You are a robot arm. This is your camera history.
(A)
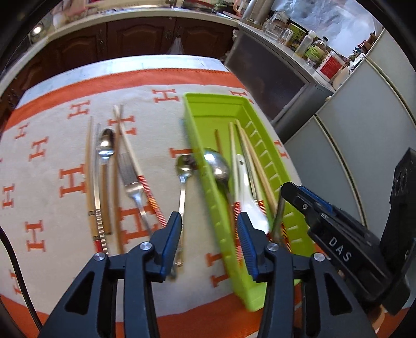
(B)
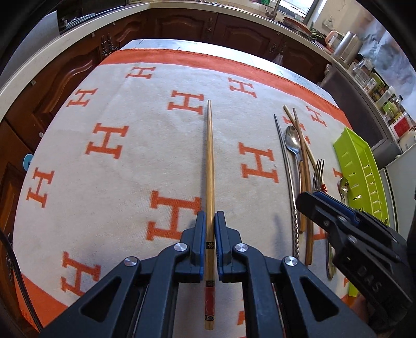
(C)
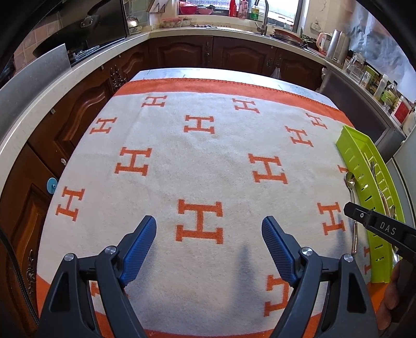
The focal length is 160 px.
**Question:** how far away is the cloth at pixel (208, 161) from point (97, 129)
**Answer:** 8.2 inches

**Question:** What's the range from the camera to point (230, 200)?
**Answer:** 6.7 inches

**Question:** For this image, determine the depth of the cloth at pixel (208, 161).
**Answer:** 7.8 inches

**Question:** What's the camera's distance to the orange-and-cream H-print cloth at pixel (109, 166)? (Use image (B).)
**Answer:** 5.5 inches

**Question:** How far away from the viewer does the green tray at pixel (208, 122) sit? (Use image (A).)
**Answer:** 10.4 inches

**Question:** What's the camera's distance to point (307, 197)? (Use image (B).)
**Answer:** 4.6 inches

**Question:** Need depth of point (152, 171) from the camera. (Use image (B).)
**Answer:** 5.8 inches

